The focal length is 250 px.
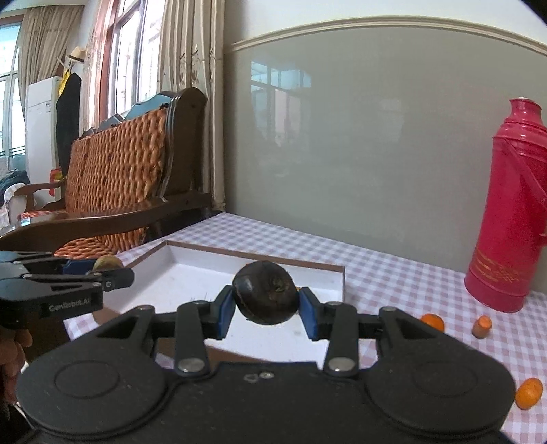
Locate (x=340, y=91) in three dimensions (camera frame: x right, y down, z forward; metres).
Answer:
(0.172, -0.332, 0.522)

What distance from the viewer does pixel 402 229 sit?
0.525 m

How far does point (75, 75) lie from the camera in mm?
1466

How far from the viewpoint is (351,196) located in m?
0.585

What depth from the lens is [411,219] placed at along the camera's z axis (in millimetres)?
508

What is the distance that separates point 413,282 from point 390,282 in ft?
0.159

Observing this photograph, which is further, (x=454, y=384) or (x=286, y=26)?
(x=286, y=26)

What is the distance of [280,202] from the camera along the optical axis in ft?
2.352

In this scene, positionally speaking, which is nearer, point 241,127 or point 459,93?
point 459,93

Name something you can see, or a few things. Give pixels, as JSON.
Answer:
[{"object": "red thermos", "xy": [509, 212]}]

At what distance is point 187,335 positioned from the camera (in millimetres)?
71

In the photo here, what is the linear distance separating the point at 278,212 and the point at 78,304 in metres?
0.632

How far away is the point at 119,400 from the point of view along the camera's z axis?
1.49 inches

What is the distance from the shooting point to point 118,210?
22.15 inches

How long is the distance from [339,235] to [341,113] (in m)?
0.302

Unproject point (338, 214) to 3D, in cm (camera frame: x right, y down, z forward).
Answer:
(17.6, -4.1, 61.9)

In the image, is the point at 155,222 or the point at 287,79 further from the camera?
the point at 155,222

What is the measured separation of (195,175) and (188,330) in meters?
0.758
